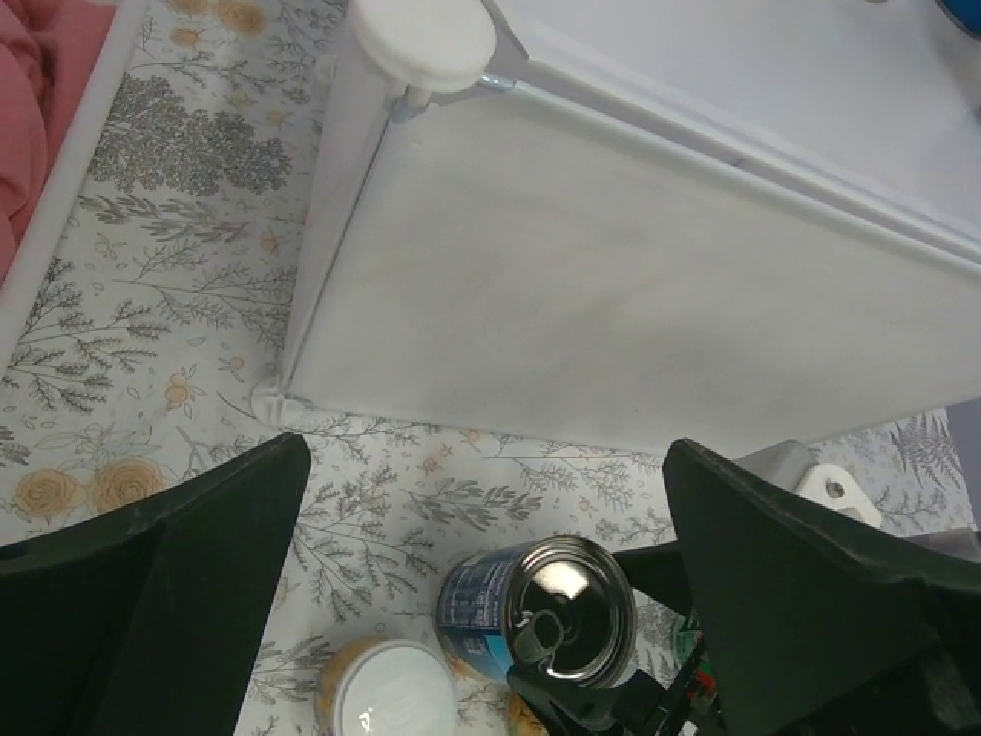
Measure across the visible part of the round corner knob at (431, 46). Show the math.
True size ~ 3.3 cm
Edges: (362, 46), (494, 46)
Apparent size = 494 - 362 = 132 px
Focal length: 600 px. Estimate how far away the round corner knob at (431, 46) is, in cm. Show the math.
Depth = focal length * true size / apparent size = 600 * 3.3 / 132 = 15.0 cm
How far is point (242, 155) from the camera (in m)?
0.46
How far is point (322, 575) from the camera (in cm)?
38.2
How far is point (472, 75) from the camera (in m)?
0.14
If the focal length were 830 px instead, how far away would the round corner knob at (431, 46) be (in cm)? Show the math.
Depth = focal length * true size / apparent size = 830 * 3.3 / 132 = 20.8 cm
